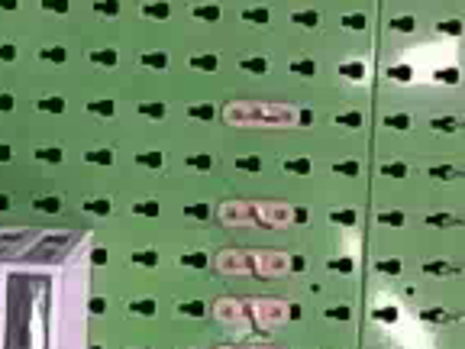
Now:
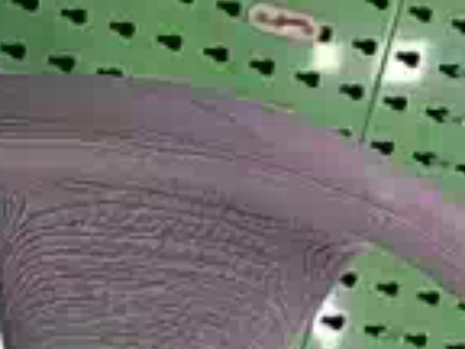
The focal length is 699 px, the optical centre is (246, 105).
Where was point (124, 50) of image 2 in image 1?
[106, 178]
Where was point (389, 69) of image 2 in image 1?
[379, 137]
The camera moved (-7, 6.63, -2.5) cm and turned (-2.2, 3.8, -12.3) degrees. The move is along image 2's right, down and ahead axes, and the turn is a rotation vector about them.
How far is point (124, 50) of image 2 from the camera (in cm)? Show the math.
In image 1: (106, 178)
Lens distortion: small
With the camera's turn undone = (106, 178) rotated by (2.2, -3.8, 12.3) degrees = (48, 115)
Shift in x = 48 − 124 = -76 px
Pixels from centre = 48 − 246 = -198 px
Depth = (focal length × move right − pixels from centre × move ahead) ÷ shift = (699 × (-7) − (-198) × (-2.5)) ÷ (-76) = (-4893 − 495) ÷ (-76) = -5388 ÷ (-76) = 70.9 cm
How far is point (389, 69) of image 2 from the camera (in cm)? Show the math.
In image 1: (379, 137)
Lens distortion: small
With the camera's turn undone = (379, 137) rotated by (2.2, -3.8, 12.3) degrees = (325, 132)
Shift in x = 325 − 389 = -64 px
Pixels from centre = 325 − 246 = 79 px
Depth = (focal length × move right − pixels from centre × move ahead) ÷ shift = (699 × (-7) − 79 × (-2.5)) ÷ (-64) = (-4893 − (-197.5)) ÷ (-64) = -4695.5 ÷ (-64) = 73.4 cm
